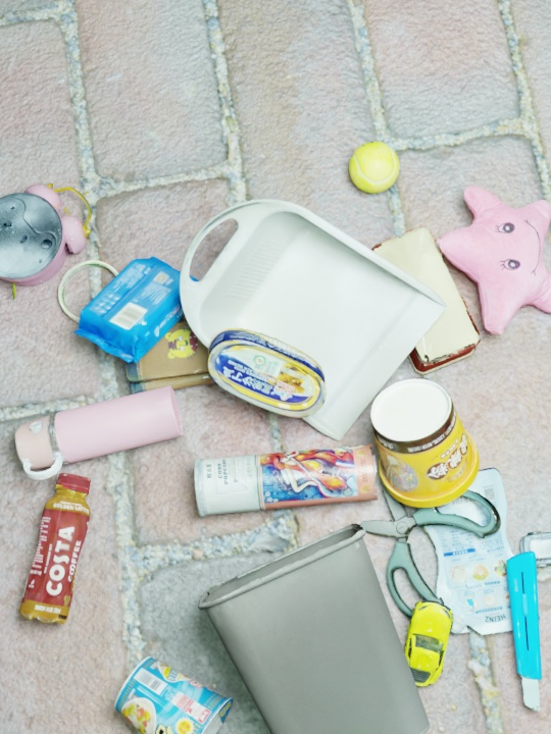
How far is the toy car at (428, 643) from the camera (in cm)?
107.4
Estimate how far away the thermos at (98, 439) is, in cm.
114.5
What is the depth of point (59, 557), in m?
1.099
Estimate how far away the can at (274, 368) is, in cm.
110.2
